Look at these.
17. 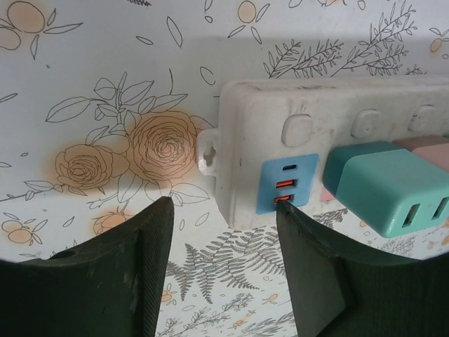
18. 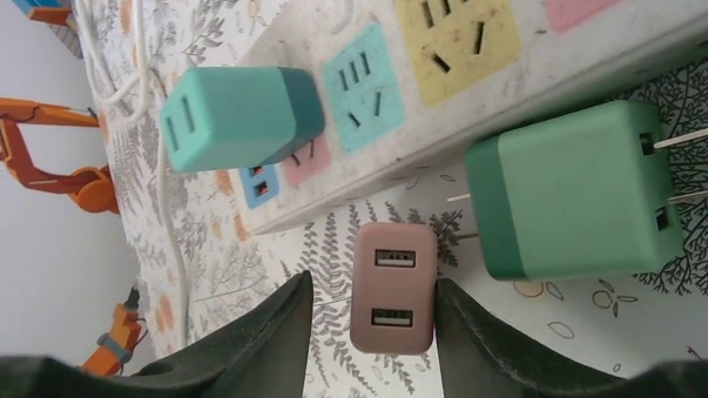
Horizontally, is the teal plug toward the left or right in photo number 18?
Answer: Left.
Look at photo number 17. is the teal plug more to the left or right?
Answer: Right.
